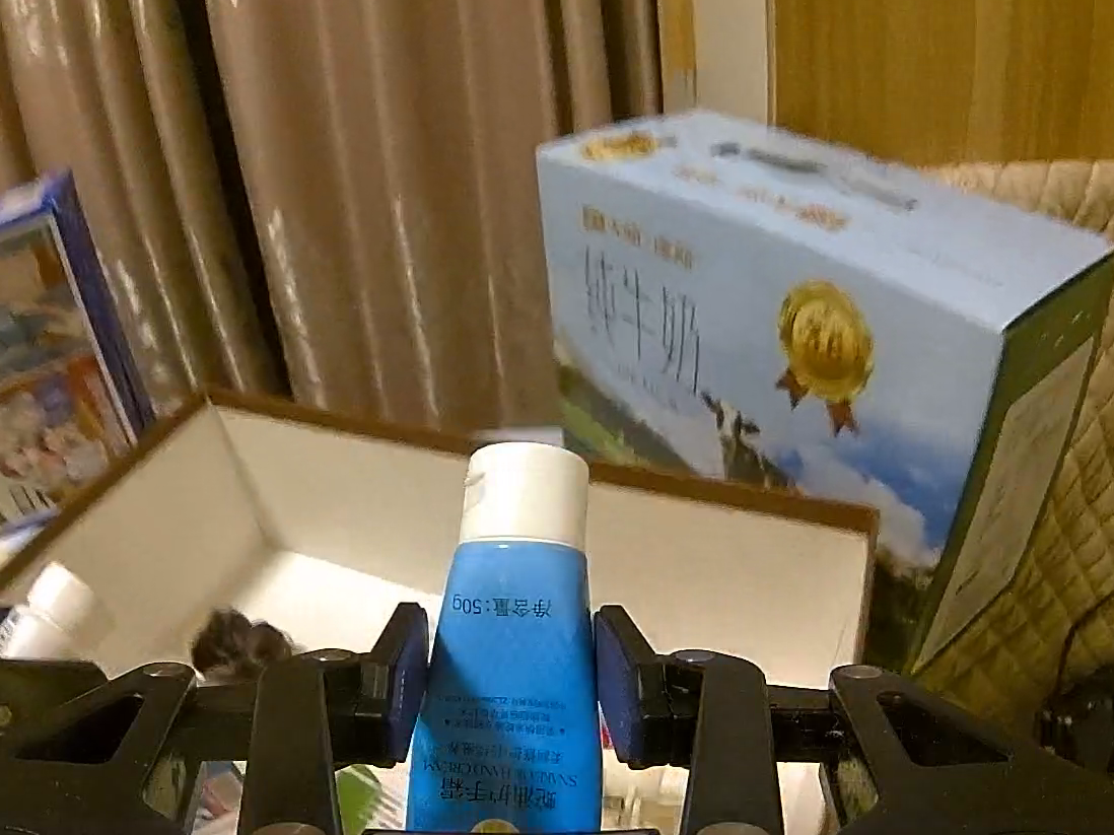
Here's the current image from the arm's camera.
Operator: If this photo were printed across a two-page spread, which page would the light-blue carton @ column 773, row 308 be on, right or left?
Robot: right
Operator: If this image were displayed mirrored, would the part of the light-blue carton @ column 773, row 308 show up on the left or right half?
Robot: left
